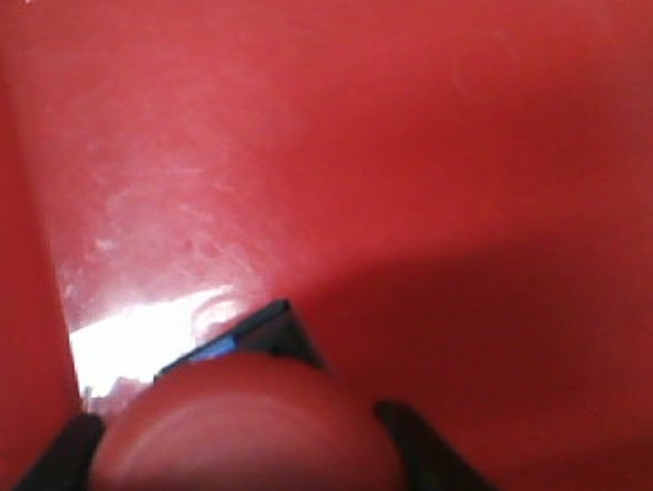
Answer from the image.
### Which is closer to the camera if you compare the glossy red plastic tray at 427,108 and point 323,448?
point 323,448

### how far away is point 431,147 from the camera in this shot
Round it.
approx. 20 cm

### Camera-to-point 553,478 range? Round it.
approx. 20 cm

### What is the direct line distance between point 529,208 and the glossy red plastic tray at 427,108? Round it.
approx. 3 cm

### How far away from the viewer does point 529,208 sit? Round it.
approx. 20 cm

### Has point 355,187 got more than 30 cm of space between it and the camera? Write 1 for yes and 0 for no.
0

